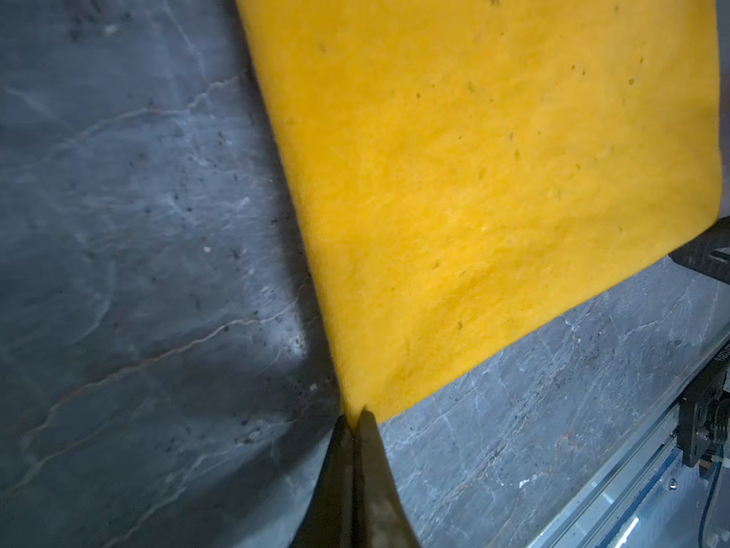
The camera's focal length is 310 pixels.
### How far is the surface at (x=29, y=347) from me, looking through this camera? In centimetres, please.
6.1 cm

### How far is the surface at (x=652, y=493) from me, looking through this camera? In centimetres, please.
26.9 cm

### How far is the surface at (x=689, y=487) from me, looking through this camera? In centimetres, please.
31.8 cm

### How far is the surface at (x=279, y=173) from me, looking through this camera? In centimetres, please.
8.0 cm

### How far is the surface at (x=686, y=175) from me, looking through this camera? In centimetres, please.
16.9 cm

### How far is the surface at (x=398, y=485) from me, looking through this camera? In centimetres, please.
12.0 cm

